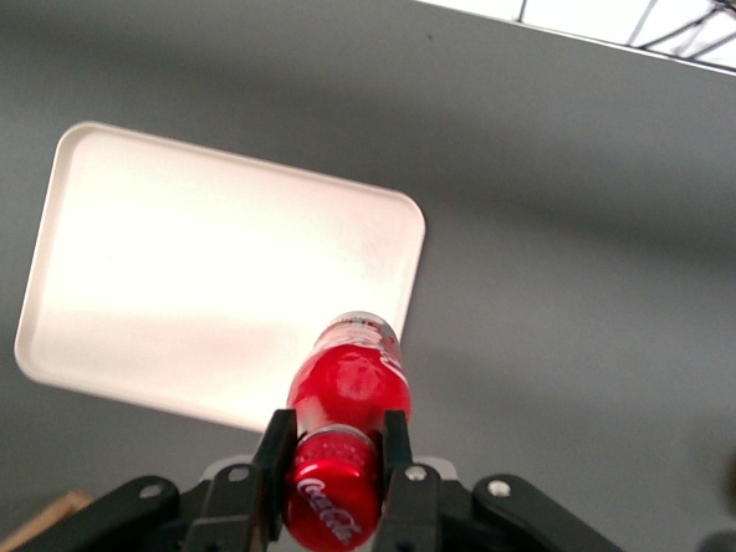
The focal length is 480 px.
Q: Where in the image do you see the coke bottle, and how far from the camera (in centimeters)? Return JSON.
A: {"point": [346, 409], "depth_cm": 15.8}
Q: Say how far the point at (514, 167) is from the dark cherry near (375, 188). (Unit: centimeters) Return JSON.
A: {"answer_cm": null}
